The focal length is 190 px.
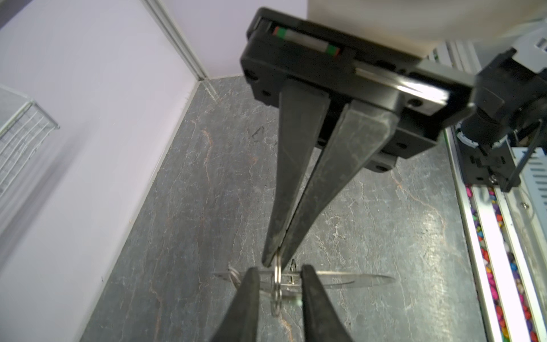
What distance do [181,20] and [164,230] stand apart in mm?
595

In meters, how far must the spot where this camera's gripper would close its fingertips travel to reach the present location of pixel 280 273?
0.01

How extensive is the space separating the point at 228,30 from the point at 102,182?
1.743 ft

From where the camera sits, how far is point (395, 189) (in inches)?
14.41

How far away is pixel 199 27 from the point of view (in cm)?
61.1

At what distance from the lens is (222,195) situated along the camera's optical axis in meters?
0.47

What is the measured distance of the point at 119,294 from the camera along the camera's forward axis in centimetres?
42.9

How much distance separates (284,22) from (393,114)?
56 mm

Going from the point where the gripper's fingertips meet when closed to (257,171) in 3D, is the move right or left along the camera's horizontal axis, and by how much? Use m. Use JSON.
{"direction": "left", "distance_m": 0.045}

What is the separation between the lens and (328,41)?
7.9 centimetres

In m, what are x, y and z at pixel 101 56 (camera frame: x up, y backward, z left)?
(0.257, -0.467, 0.427)

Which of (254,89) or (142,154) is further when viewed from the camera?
(142,154)

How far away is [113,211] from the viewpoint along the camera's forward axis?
0.49m

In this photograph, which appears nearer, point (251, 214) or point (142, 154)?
point (251, 214)

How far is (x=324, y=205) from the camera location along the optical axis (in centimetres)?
8.4

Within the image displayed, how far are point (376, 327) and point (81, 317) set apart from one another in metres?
0.61

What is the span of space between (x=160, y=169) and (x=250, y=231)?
35.7 cm

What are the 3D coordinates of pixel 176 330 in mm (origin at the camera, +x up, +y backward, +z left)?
(-287, -363, 190)

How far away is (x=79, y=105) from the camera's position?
1.414 feet

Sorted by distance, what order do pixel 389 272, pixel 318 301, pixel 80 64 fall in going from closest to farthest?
pixel 318 301 < pixel 389 272 < pixel 80 64

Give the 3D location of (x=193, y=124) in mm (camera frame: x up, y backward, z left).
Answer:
(133, -621, 268)

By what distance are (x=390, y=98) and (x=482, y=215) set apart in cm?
39.1

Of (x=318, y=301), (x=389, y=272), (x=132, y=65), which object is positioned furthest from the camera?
(x=132, y=65)

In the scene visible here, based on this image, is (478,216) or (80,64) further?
(80,64)

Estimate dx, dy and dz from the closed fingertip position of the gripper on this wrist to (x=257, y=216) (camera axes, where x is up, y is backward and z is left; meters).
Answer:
(-0.047, -0.324, 0.042)

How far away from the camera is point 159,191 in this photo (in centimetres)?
53.2

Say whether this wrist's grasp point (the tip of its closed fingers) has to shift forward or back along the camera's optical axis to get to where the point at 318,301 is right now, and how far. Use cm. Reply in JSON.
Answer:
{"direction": "back", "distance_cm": 2.4}
